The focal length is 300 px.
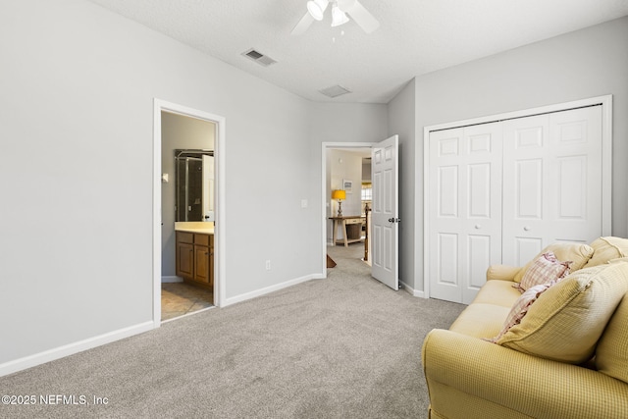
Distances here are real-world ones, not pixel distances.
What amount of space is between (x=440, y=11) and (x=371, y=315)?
278 centimetres

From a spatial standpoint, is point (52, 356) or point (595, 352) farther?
point (52, 356)

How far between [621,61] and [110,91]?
4.28 m

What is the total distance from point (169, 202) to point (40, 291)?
240cm

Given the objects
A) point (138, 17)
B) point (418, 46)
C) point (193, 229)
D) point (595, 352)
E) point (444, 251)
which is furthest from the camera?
point (193, 229)

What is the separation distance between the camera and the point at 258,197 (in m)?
3.77

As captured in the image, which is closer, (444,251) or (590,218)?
(590,218)

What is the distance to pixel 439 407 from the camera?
1214 mm

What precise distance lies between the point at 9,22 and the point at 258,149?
7.45 ft

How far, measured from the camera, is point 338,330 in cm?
267

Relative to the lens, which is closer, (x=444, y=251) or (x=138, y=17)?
(x=138, y=17)

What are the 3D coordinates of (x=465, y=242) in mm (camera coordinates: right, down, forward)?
(1712, 377, 3410)

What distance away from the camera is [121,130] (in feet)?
8.30

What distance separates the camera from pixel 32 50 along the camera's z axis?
208 cm

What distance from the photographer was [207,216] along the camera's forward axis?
465cm

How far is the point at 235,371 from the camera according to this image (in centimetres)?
201

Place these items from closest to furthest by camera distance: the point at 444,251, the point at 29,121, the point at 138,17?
the point at 29,121, the point at 138,17, the point at 444,251

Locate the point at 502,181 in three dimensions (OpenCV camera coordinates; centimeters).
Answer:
(197, -30, 316)

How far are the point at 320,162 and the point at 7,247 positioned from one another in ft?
11.6

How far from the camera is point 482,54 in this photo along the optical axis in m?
3.19

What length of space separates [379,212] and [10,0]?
4131 mm

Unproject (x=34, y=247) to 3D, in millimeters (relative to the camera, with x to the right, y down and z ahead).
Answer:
(-1929, 264, 2086)

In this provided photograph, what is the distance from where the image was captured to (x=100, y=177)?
94.9 inches
